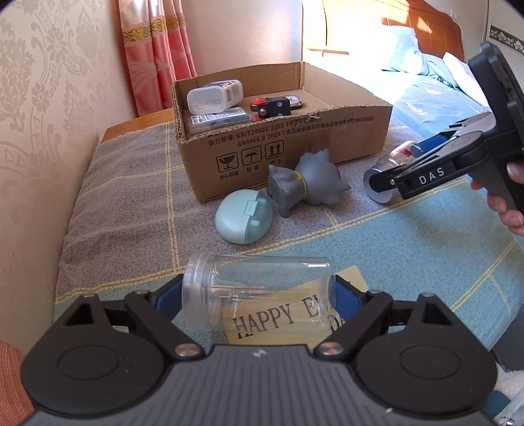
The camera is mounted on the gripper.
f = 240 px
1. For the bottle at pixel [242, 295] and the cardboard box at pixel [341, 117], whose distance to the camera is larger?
The cardboard box
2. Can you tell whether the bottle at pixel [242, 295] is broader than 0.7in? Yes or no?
Yes
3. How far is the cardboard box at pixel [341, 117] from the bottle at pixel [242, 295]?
21cm
